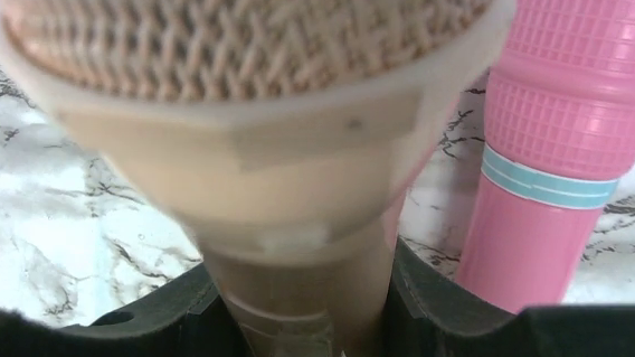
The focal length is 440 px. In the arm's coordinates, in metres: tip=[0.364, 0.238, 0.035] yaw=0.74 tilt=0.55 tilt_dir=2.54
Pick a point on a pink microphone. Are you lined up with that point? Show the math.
Pink microphone: at (586, 77)
Where the gripper would land: (319, 233)
Offset right in the image ≈ 0.067 m
Offset up in the image ≈ 0.055 m
Image right, in the arm's axes = (cos(yaw), sin(yaw)) = (cos(0.74), sin(0.74)) = (0.738, 0.674)
Image up, in the arm's axes = (-sin(yaw), cos(yaw)) = (-0.674, 0.738)
Move = offset right * image right + offset up * image up = 0.067 * (0.738, 0.674) + 0.055 * (-0.674, 0.738) = (0.012, 0.086) m
New position = tip + move = (0.364, 0.238) + (0.012, 0.086) = (0.376, 0.324) m
Distance to move = sqrt(0.012^2 + 0.086^2) = 0.087 m
Lined up (within 0.02 m)? 0.087 >= 0.02, so no
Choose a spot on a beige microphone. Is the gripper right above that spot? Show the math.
Beige microphone: at (265, 62)
Where the gripper would land: (319, 233)
Offset right in the image ≈ 0.011 m (measured parallel to the ground, though from here the point appears left of the landing spot)
Offset up in the image ≈ 0.064 m
Image right, in the arm's axes = (cos(yaw), sin(yaw)) = (cos(0.74), sin(0.74)) = (0.738, 0.674)
Image up, in the arm's axes = (-sin(yaw), cos(yaw)) = (-0.674, 0.738)
Move = offset right * image right + offset up * image up = 0.011 * (0.738, 0.674) + 0.064 * (-0.674, 0.738) = (-0.035, 0.055) m
New position = tip + move = (0.364, 0.238) + (-0.035, 0.055) = (0.329, 0.293) m
Distance to move = sqrt((-0.035)^2 + 0.055^2) = 0.065 m
Lined up (within 0.02 m)? 0.065 >= 0.02, so no
